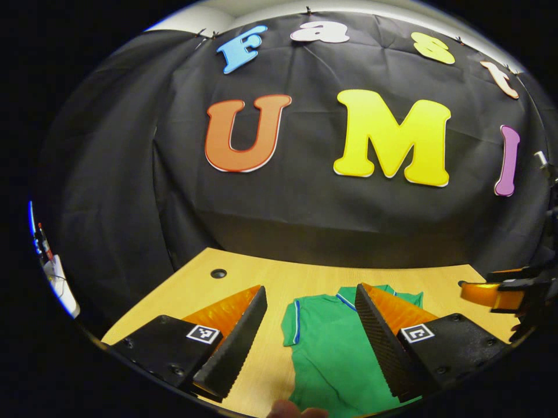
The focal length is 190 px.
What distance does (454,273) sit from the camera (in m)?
0.38

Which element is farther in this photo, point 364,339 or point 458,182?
point 458,182

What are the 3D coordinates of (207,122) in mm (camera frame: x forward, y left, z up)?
(560, 270, 343)

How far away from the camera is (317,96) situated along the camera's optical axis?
17.21 inches

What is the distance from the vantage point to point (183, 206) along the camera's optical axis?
642 mm

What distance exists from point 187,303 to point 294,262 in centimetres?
35.8

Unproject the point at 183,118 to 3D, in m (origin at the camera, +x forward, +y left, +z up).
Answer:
(0.574, 0.394, 0.394)

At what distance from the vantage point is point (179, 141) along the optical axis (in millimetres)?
591

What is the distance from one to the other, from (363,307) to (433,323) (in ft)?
0.21

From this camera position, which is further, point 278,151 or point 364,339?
point 278,151

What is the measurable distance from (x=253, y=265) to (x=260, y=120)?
503mm

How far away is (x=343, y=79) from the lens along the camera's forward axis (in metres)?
0.40

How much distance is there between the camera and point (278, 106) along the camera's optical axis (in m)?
0.48

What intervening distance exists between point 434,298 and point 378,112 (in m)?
0.61

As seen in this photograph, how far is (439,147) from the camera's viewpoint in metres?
0.35

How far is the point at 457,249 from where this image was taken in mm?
387

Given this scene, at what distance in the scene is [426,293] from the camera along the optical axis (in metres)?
0.34

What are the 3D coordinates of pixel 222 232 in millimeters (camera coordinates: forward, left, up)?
(608, 193, -88)

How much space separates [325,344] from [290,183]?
448mm

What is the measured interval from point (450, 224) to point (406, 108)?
41.9 cm

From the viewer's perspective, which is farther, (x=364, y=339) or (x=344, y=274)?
(x=344, y=274)
